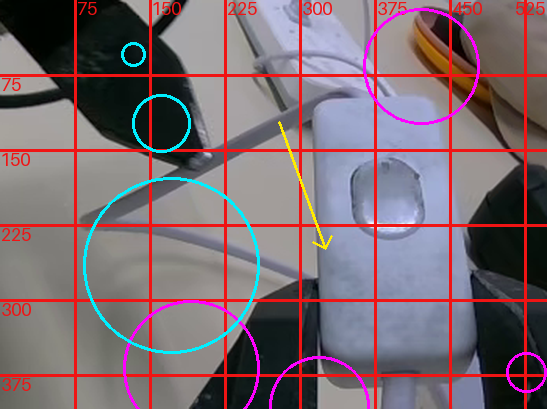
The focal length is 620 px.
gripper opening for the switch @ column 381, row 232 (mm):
12
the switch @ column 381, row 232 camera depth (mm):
100
